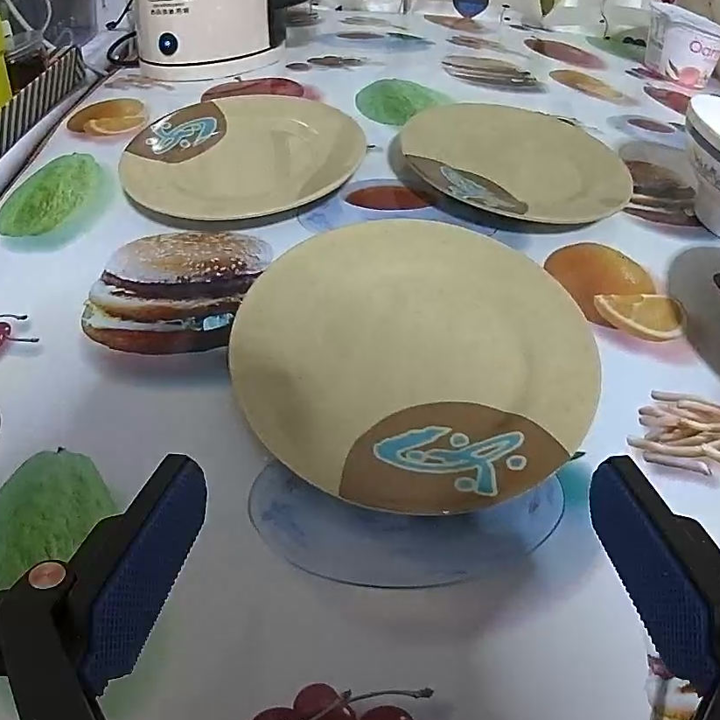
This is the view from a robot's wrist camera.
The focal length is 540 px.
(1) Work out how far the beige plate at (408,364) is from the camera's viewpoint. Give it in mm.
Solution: 214 mm
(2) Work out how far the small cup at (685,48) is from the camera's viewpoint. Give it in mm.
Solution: 511 mm
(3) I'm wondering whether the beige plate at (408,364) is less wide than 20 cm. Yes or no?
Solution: yes
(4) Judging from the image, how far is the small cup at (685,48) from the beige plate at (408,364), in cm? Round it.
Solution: 56 cm
